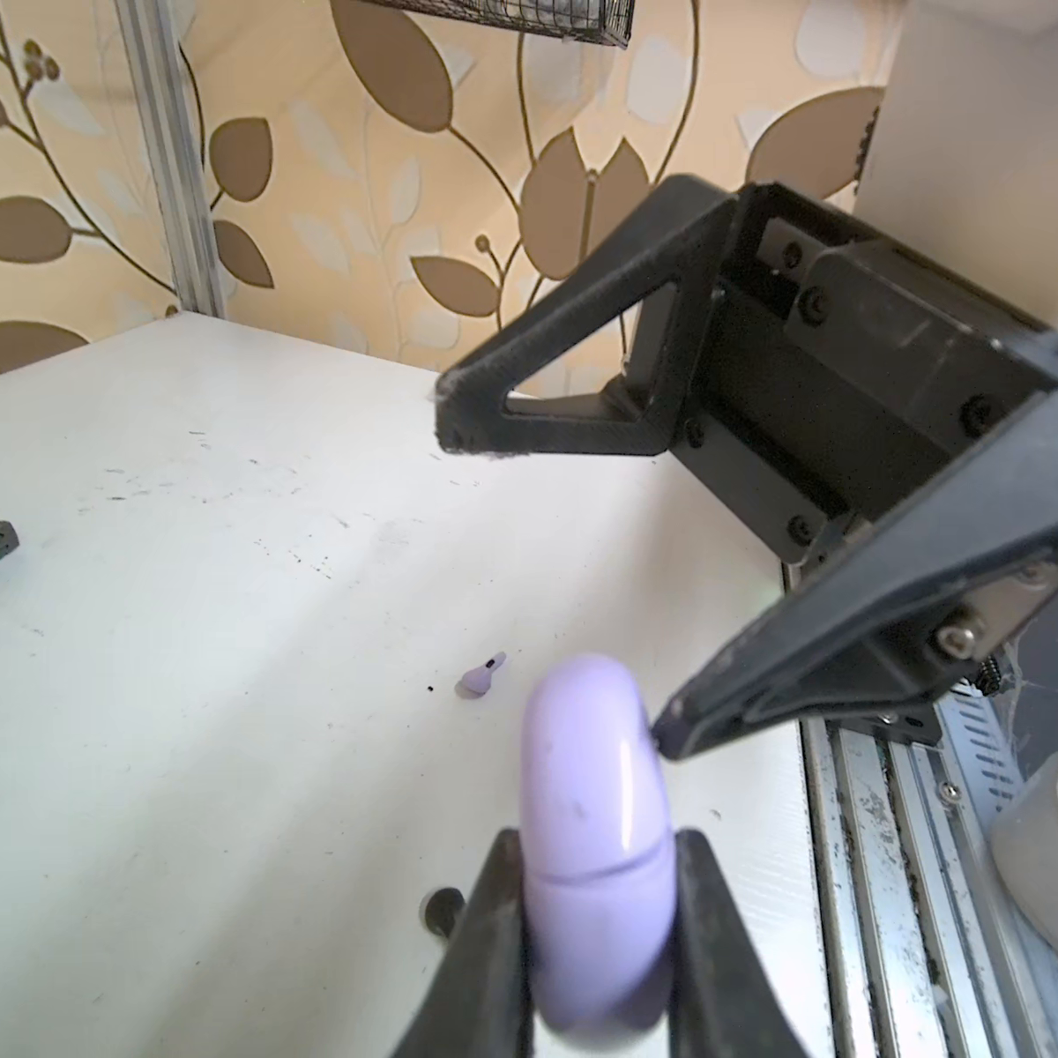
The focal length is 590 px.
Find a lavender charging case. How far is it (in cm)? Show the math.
Location: (595, 802)
Edges: (523, 854), (673, 847)
Span in the image = √((673 - 523)² + (854 - 847)²) = 150 px
Real span ≈ 1.9 cm
Depth = focal length · real span / span in the image = 590 · 1.9 / 150 = 7.5 cm
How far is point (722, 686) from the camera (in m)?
0.08
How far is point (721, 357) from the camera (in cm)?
16.0
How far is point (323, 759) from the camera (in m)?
0.29
